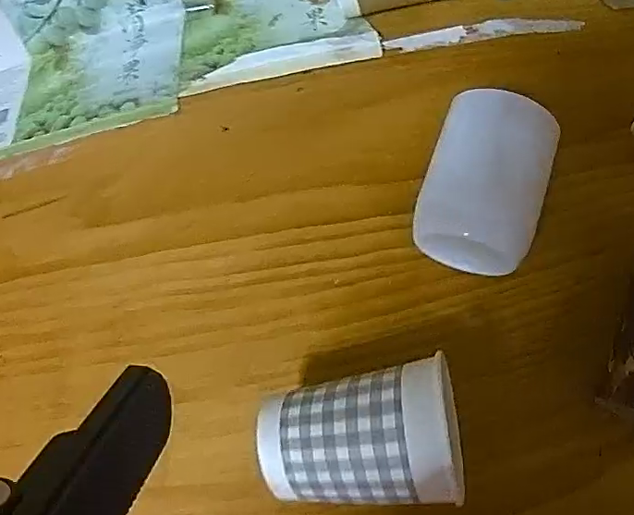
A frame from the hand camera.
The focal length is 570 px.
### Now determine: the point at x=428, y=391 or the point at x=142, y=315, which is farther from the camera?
The point at x=142, y=315.

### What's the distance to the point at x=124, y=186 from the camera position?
372 mm.

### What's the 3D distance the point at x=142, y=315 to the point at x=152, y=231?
56 mm.

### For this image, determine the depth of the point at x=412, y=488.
219 mm.

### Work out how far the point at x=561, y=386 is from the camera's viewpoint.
274 mm.

